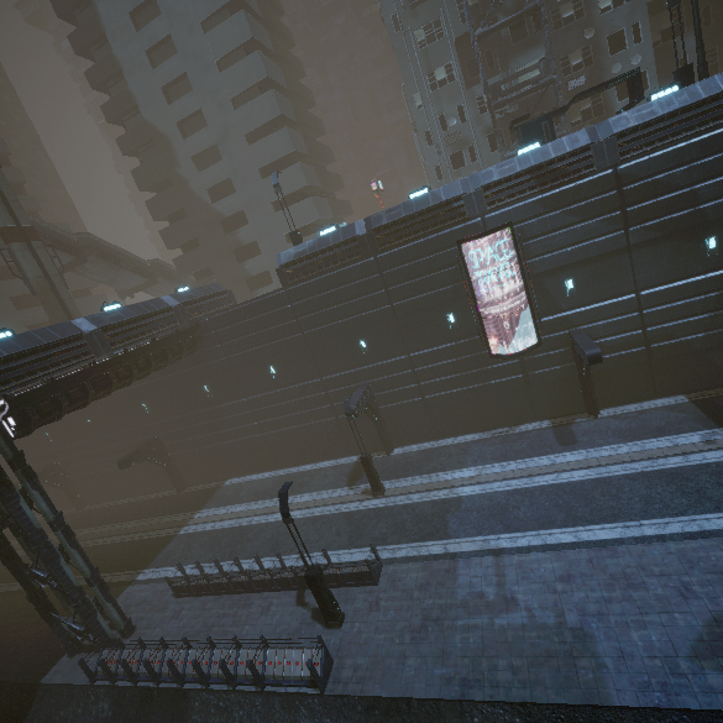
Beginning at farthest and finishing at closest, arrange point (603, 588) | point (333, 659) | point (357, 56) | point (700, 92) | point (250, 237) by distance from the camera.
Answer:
point (357, 56), point (250, 237), point (700, 92), point (333, 659), point (603, 588)

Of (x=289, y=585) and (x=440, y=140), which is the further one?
(x=440, y=140)

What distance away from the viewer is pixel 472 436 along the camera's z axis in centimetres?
2384

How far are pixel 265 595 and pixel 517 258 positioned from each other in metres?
19.8

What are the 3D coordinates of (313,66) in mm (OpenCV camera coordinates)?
(-7317, -44972, 60404)

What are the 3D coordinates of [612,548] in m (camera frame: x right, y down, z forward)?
(8.74, 6.50, 13.64)

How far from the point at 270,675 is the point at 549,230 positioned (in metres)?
21.9

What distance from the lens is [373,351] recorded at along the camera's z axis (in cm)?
2416

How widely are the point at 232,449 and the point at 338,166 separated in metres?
49.4

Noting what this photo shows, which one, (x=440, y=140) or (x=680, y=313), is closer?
(x=680, y=313)

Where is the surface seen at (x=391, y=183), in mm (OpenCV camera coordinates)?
(4819, -28782, 63953)

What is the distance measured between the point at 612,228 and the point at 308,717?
75.8 ft

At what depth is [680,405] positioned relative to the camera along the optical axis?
19.6m

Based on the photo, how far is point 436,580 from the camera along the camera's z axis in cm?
1502

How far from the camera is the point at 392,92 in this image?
2327 inches

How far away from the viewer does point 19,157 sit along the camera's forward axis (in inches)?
2461

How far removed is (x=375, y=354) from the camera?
2419cm

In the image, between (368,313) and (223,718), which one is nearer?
(223,718)

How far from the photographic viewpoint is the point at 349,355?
24.7 meters

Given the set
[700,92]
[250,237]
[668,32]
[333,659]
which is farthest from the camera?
[250,237]

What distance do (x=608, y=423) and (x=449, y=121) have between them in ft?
83.0

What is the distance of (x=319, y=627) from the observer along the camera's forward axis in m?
14.9

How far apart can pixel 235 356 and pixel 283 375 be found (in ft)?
11.5
